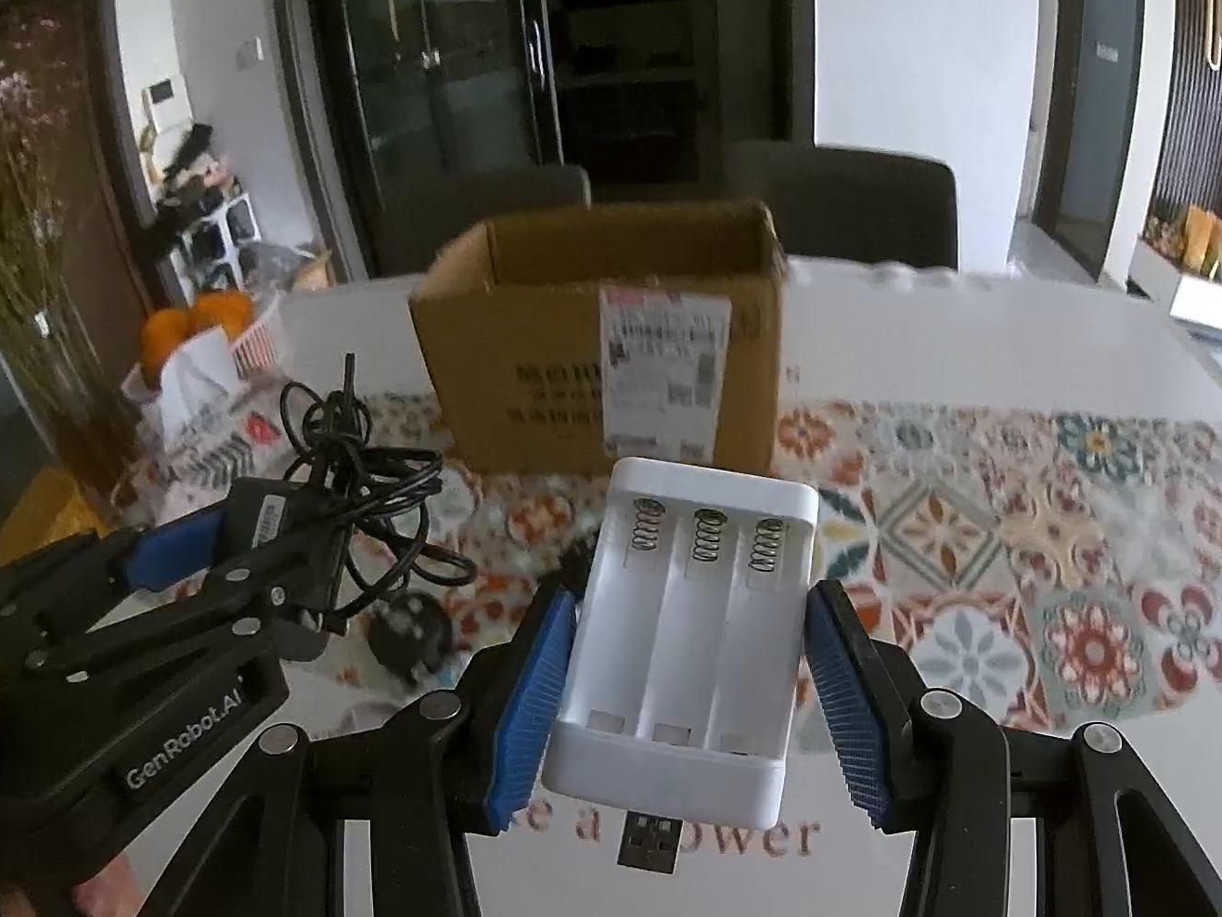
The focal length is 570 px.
[request] Could you tell me whether the white USB battery charger would fit into a gap 9 cm wide?
[reply] yes
[request] Which one's further back, the white USB battery charger or the patterned tile runner?
[reply] I'd go with the patterned tile runner.
